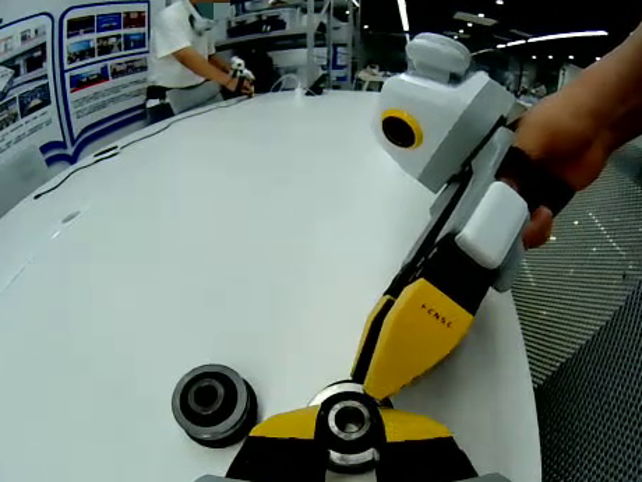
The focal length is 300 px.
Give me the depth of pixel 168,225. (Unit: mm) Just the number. 306
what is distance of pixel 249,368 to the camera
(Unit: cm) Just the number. 15.9
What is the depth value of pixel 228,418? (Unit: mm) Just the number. 115
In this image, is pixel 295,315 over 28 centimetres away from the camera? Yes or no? No
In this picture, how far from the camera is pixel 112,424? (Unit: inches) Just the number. 4.7
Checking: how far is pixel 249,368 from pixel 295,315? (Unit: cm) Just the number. 4.9
